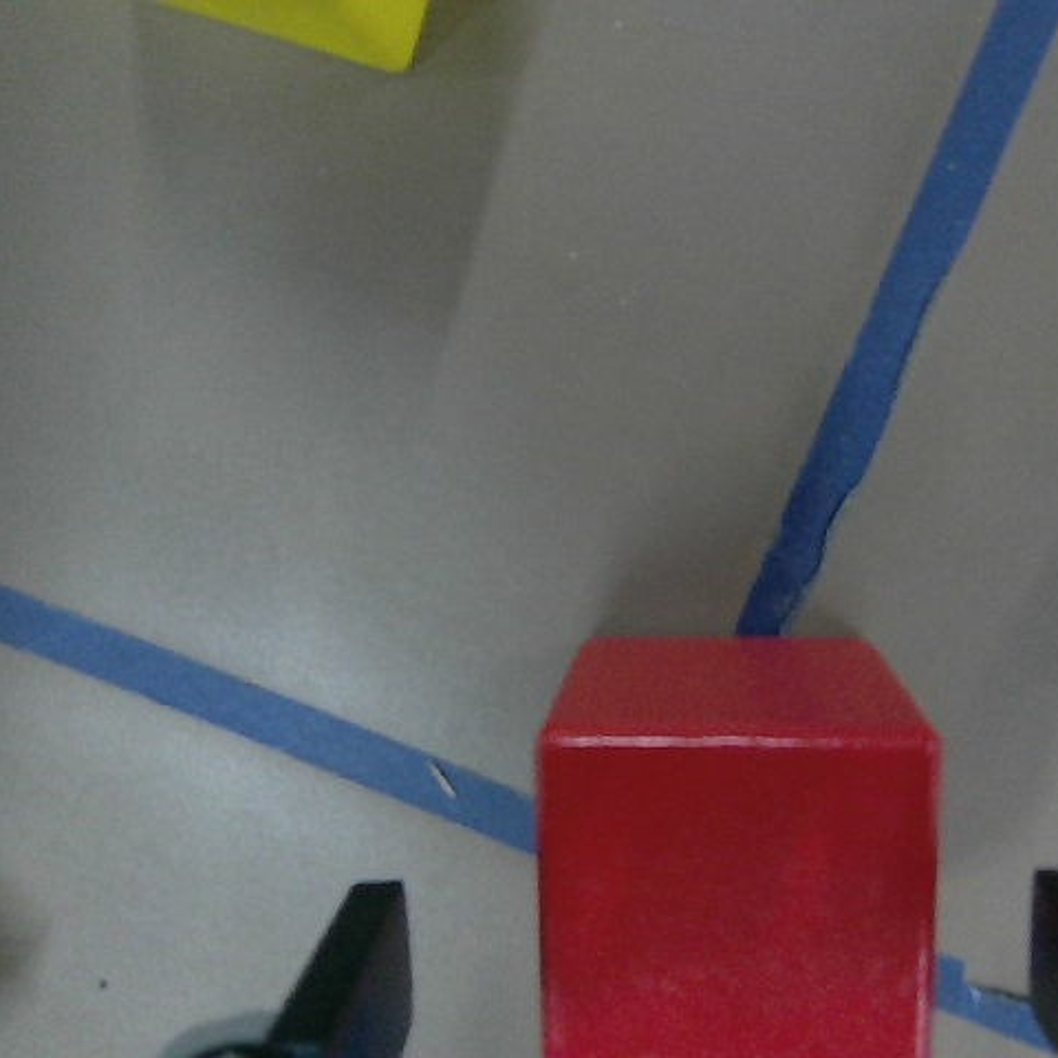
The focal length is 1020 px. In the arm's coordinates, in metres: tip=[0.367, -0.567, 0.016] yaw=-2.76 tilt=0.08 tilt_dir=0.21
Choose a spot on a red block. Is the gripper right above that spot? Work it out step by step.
Red block: at (737, 858)
Spot straight below the gripper: (715, 905)
Offset right in the picture: about 0.003 m
Offset up in the picture: about 0.023 m
Picture right, in the arm's axes = (cos(yaw), sin(yaw)) = (cos(-2.76), sin(-2.76)) = (-0.928, -0.372)
Picture up, in the arm's axes = (-sin(yaw), cos(yaw)) = (0.372, -0.928)
Move = offset right * picture right + offset up * picture up = 0.003 * (-0.928, -0.372) + 0.023 * (0.372, -0.928) = (0.006, -0.022) m
Target = tip + move = (0.367, -0.567) + (0.006, -0.022) = (0.373, -0.589) m
Distance to move = sqrt(0.006^2 + (-0.022)^2) = 0.023 m
Lined up (within 0.02 m)? 0.023 >= 0.02, so no
